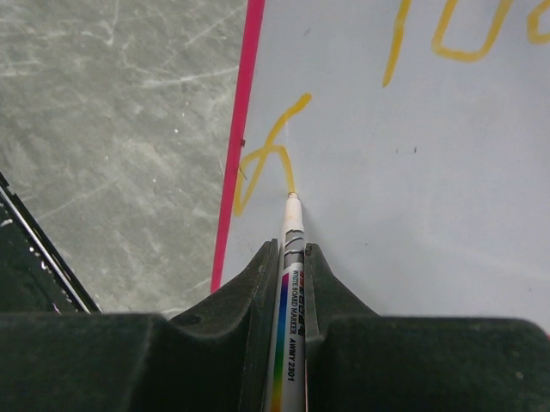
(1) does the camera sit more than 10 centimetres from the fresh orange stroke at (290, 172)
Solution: Yep.
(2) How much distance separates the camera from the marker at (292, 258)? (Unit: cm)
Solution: 13.2 centimetres.
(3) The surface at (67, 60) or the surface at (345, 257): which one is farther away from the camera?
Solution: The surface at (67, 60).
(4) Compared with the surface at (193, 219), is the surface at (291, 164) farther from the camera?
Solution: Nope.
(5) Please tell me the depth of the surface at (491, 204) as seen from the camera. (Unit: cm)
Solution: 19.1 centimetres.
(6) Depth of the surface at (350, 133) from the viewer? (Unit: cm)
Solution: 16.4 centimetres.
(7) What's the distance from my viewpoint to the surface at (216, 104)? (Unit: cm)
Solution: 31.6 centimetres.
